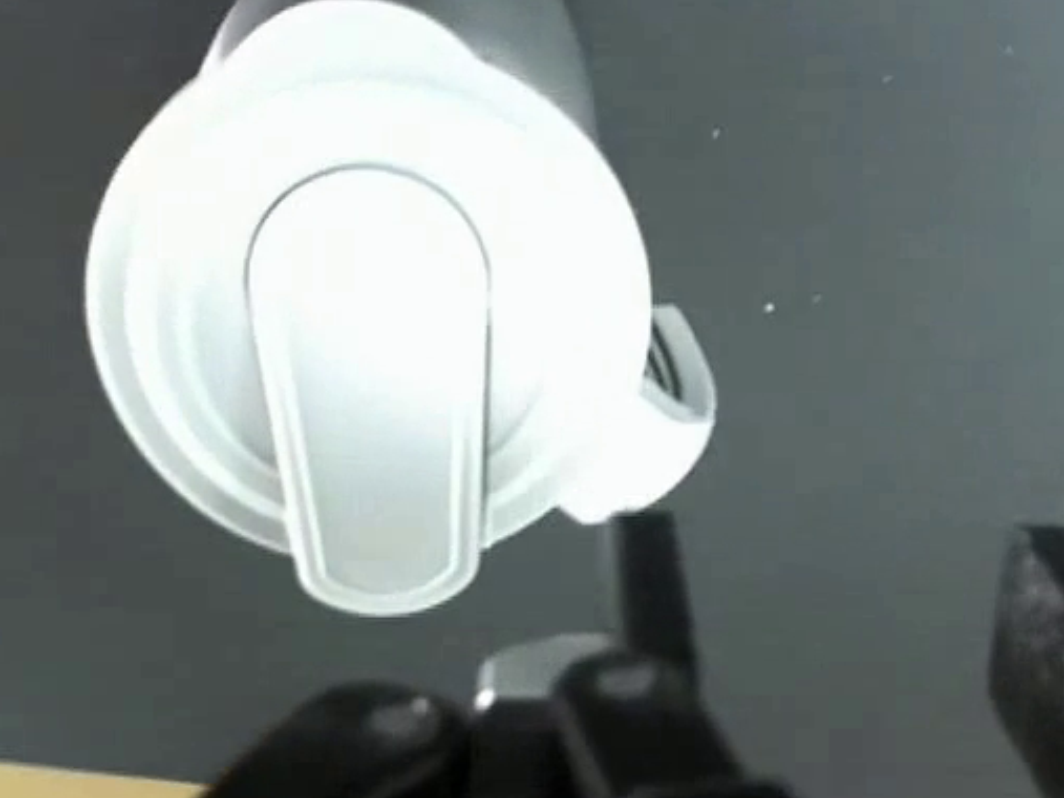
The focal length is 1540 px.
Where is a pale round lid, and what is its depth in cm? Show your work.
Pixel: (368, 288)
Edges: (144, 130), (590, 469)
Size in the image = sqrt((590 - 144)^2 + (469 - 130)^2) = 560 px
Actual size: about 8.7 cm
Distance = focal length * actual size / size in the image = 1540 * 8.7 / 560 = 23.9 cm
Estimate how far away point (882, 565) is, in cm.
53.7
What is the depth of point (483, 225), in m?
0.231
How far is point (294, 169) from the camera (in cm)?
22.8
